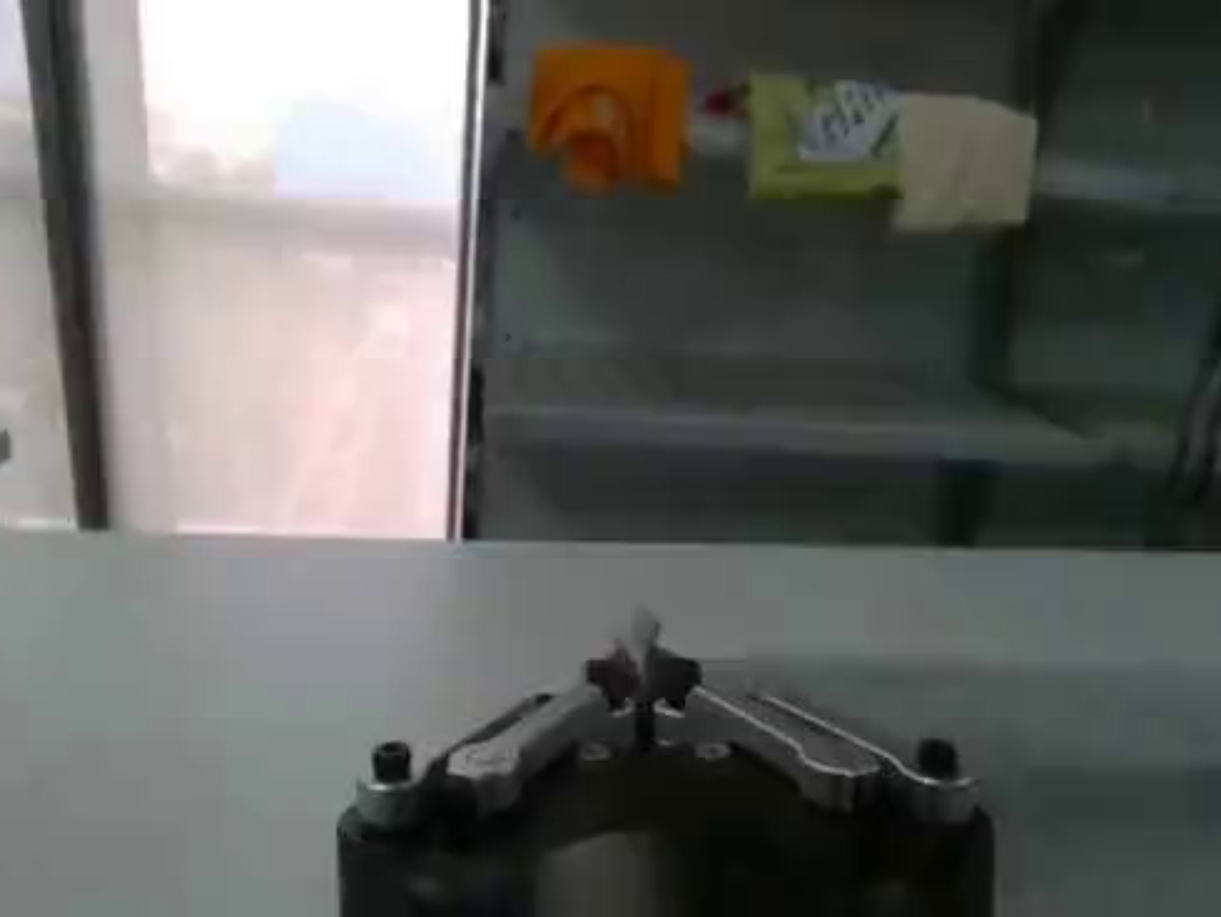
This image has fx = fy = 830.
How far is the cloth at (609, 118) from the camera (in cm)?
95.3
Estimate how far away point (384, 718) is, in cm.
33.3
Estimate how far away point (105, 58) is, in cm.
138.1
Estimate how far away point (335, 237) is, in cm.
148.4
